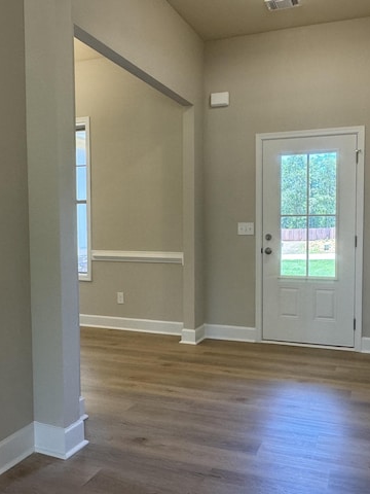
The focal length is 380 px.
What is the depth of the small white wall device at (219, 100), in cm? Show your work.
Edge pixels: (209, 99), (229, 99)
True span ≈ 19.8 cm
Span in the image = 229 - 209 = 20 px
Depth = focal length × true span / span in the image = 380 × 19.8 / 20 = 376.2 cm
